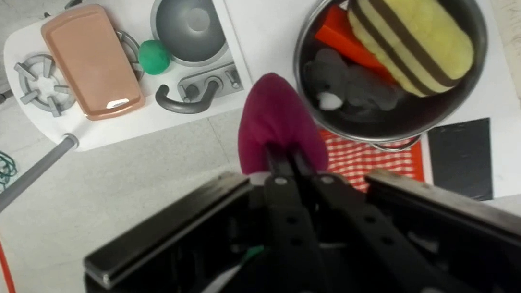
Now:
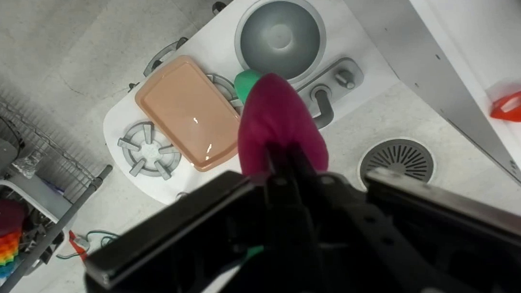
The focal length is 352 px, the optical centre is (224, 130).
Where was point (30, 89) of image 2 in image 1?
out of view
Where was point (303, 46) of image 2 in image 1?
[215, 37]
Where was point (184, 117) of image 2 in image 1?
[85, 64]
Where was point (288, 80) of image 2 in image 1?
[191, 63]
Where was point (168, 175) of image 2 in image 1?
[58, 113]
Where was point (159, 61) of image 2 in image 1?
[79, 1]
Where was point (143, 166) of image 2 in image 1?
[36, 97]
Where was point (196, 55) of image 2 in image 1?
[112, 8]
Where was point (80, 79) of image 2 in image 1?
out of view
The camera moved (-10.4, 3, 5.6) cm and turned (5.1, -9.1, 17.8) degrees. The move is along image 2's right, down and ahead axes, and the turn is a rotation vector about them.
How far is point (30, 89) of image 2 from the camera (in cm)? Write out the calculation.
In image 1: out of view, so can't triangulate
Depth: about 131.9 cm
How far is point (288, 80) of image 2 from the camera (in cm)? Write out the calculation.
In image 1: (191, 63)
Lens distortion: small
With the camera's turn undone = (191, 63) rotated by (-5.1, 9.1, -17.8) degrees = (232, 99)
Shift in x = 232 - 288 = -56 px
Pixels from centre = 232 - 224 = 8 px
Depth = (focal length * move right - pixels from centre * move ahead) / shift = (352 * (-10.4) - 8 * 5.6) / (-56) = (-3660.8 - 44.8) / (-56) = -3705.6 / (-56) = 66.2 cm
